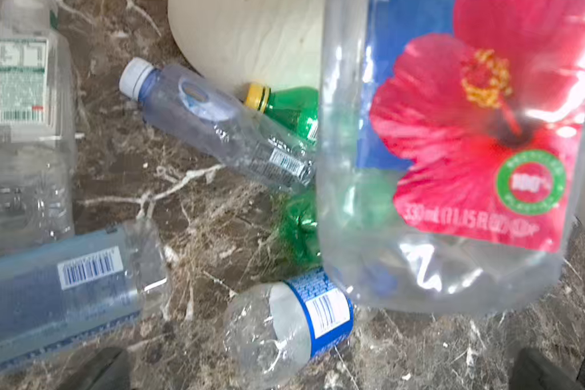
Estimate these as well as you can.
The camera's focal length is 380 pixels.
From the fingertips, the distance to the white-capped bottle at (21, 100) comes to 27cm.
